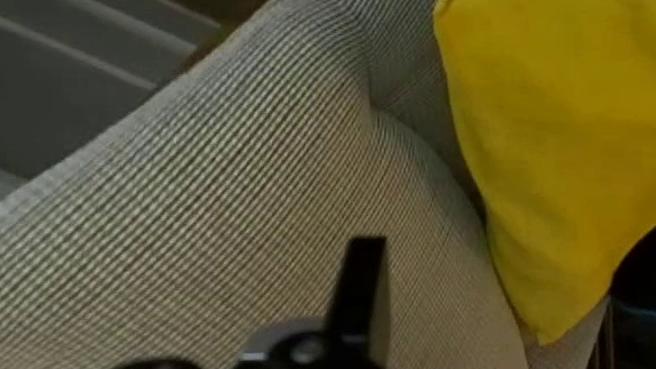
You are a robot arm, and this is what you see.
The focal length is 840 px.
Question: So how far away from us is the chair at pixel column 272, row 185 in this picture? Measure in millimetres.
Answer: Looks like 502 millimetres.

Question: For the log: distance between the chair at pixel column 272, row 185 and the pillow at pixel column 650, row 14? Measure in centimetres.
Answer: 24.2 centimetres

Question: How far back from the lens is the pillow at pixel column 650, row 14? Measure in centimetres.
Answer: 45.9 centimetres, roughly.

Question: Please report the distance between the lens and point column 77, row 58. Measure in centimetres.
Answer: I'd estimate 127.7 centimetres.

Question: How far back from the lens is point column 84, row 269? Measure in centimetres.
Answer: It's 48.5 centimetres away.

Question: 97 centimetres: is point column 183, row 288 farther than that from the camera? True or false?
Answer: false

